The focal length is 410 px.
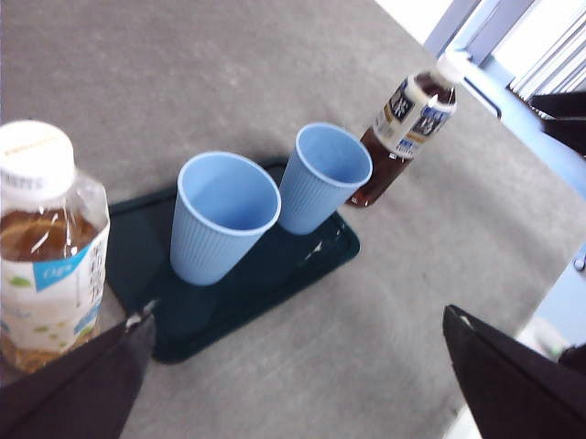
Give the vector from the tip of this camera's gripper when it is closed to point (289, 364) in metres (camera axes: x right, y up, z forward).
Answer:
(-0.010, -0.104, 0.261)

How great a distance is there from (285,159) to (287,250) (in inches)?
5.61

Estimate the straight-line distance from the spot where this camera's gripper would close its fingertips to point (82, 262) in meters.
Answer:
0.132

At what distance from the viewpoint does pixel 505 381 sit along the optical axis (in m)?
0.090

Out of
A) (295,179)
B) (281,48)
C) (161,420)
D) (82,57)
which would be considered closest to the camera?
(161,420)

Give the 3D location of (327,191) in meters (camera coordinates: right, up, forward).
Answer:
(0.026, 0.028, 0.398)

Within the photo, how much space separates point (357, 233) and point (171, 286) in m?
0.241

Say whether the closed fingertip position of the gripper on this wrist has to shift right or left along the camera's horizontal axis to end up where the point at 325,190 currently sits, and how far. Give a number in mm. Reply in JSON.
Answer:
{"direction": "right", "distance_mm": 23}

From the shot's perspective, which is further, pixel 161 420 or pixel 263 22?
pixel 263 22

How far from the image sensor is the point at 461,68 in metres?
0.403

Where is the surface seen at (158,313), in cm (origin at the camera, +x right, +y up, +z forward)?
(-12.2, -8.0, 36.0)

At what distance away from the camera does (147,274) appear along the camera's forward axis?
376 mm

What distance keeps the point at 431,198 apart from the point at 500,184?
0.189 meters

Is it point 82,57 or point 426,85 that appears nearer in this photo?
point 426,85

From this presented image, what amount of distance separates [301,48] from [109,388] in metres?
0.725

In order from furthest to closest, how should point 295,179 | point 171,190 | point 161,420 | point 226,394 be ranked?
point 171,190 → point 295,179 → point 226,394 → point 161,420

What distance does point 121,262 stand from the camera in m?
0.373

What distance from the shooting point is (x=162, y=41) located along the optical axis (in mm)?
587

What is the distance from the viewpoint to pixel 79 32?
53.0cm

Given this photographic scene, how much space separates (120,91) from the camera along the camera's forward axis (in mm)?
499

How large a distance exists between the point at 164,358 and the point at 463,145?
2.109 feet

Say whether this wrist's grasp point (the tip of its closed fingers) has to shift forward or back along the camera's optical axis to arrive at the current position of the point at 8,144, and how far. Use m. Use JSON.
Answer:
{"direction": "forward", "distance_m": 0.037}

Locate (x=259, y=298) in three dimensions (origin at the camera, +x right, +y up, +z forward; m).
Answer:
(-0.040, -0.077, 0.409)

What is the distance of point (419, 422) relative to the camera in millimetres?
403

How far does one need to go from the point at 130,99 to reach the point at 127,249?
211 mm

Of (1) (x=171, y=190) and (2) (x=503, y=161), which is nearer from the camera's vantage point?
(1) (x=171, y=190)

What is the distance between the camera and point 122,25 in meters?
0.572
